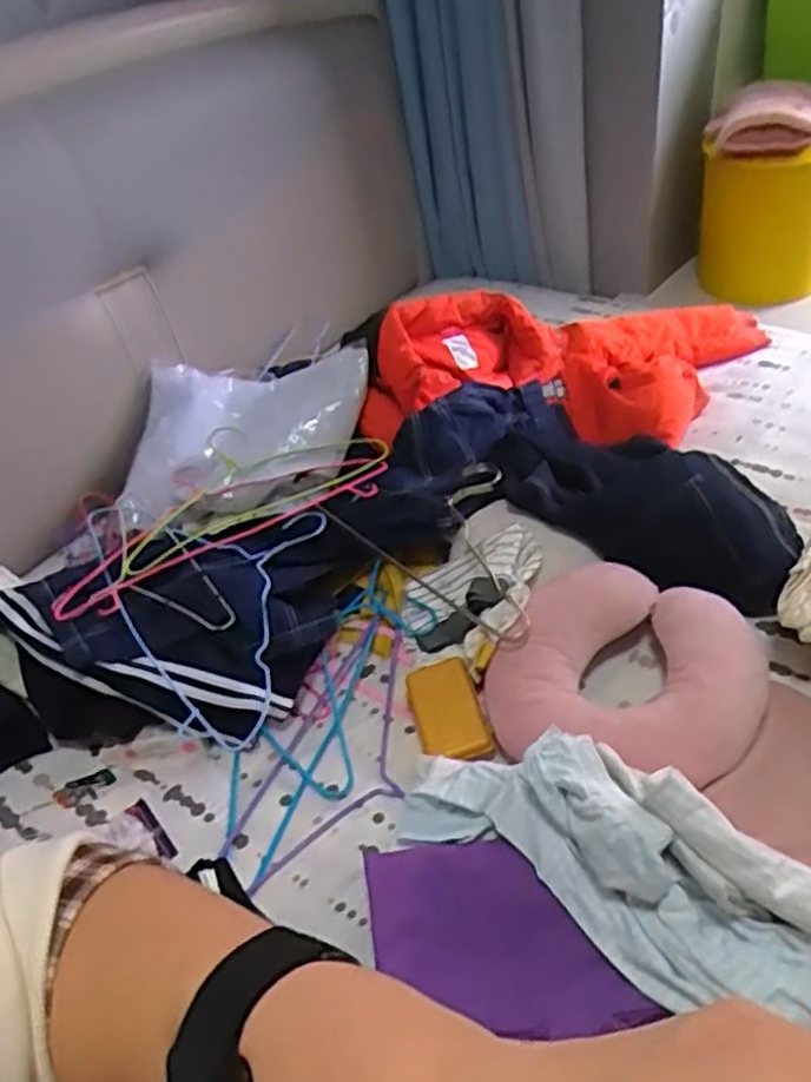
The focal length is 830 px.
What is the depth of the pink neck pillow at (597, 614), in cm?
89.3
